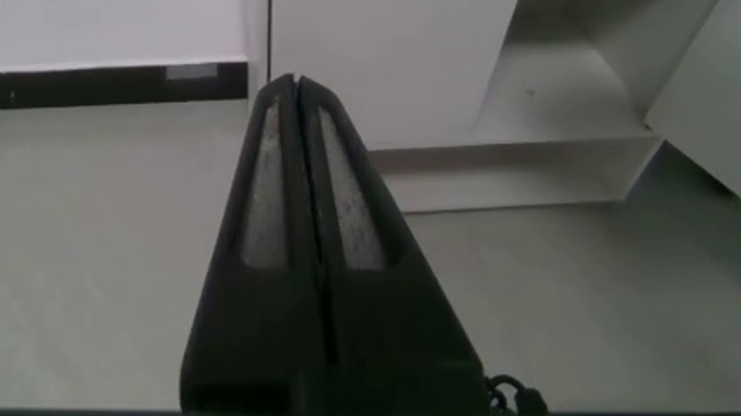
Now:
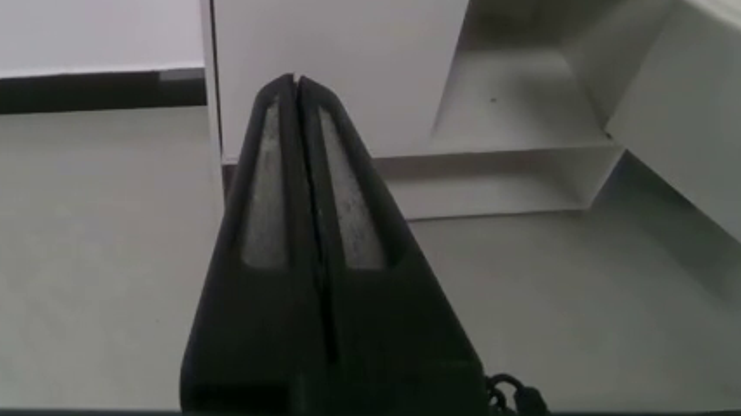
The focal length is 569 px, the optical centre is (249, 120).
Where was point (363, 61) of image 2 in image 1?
[412, 52]
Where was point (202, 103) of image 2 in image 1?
[239, 96]
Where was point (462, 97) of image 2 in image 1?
[500, 90]
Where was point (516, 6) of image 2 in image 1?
[549, 1]
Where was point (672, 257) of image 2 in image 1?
[707, 249]
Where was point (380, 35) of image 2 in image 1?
[431, 26]
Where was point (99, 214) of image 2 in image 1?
[139, 205]
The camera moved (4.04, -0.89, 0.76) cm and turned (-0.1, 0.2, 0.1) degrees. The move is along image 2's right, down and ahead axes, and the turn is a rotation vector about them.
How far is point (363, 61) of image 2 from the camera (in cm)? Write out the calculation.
In image 1: (412, 52)
Lens distortion: small
Without the rotation = (412, 52) rotated by (0.1, -0.2, -0.1) degrees = (410, 51)
Shift in x = 410 - 363 = 47 px
Pixels from centre = 410 - 249 = 161 px
Depth = (focal length · move right - pixels from centre · move ahead) / shift = (569 · 4.04 - 161 · 0.76) / 47 = (2298.76 - 122.36) / 47 = 2176.4 / 47 = 46.3 cm
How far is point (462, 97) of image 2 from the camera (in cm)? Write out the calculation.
In image 1: (500, 90)
Lens distortion: small
Without the rotation = (500, 90) rotated by (0.1, -0.2, -0.1) degrees = (498, 89)
Shift in x = 498 - 462 = 36 px
Pixels from centre = 498 - 249 = 249 px
Depth = (focal length · move right - pixels from centre · move ahead) / shift = (569 · 4.04 - 249 · 0.76) / 36 = (2298.76 - 189.24) / 36 = 2109.52 / 36 = 58.6 cm
